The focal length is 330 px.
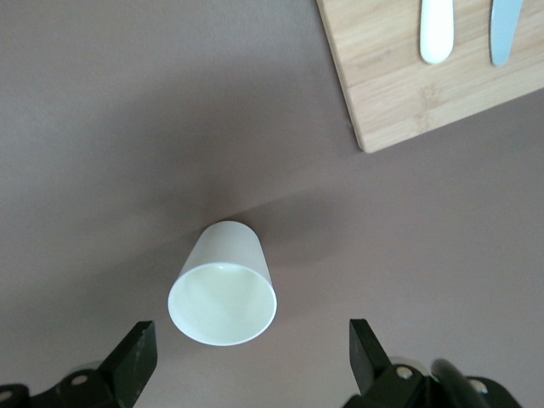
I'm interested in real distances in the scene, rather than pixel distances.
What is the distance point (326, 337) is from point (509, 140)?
26.1 centimetres

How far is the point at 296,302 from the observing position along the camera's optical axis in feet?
1.113

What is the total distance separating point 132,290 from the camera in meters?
0.319

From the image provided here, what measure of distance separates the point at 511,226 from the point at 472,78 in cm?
16.2

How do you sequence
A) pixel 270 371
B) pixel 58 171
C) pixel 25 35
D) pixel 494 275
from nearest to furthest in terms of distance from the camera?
pixel 25 35
pixel 58 171
pixel 494 275
pixel 270 371

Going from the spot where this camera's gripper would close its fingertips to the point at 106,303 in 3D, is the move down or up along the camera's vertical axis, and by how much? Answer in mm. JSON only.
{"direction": "down", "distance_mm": 37}

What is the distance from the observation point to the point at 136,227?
0.956ft

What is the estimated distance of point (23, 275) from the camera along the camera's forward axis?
0.995 feet

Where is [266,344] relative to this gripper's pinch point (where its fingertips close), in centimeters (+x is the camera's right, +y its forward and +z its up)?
(0.3, 19.7, -9.4)

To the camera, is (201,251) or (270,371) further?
(270,371)

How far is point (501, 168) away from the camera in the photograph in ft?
0.955

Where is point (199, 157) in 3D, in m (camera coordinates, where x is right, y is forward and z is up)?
(-0.061, 0.269, 0.039)

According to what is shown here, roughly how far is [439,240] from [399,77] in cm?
16.8

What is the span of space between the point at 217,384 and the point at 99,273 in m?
0.191

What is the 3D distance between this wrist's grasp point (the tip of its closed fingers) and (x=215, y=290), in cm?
12.6

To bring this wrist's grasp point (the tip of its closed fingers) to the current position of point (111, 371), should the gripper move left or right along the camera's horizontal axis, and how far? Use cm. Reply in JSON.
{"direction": "left", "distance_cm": 4.5}

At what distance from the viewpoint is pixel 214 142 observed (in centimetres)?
26.5

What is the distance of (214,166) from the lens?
0.273 metres

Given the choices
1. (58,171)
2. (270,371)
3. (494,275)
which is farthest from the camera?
(270,371)

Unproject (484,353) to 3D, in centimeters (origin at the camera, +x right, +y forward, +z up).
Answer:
(25.4, 39.2, -17.8)

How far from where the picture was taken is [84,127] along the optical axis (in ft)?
0.829

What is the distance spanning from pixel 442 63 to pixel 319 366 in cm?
33.3

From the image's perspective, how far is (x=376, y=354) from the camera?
0.117m

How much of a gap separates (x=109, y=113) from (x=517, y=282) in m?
0.427

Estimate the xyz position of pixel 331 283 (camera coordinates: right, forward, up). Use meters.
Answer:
(0.058, 0.332, -0.079)

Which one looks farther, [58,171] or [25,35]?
[58,171]

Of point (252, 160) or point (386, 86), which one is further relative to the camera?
point (252, 160)
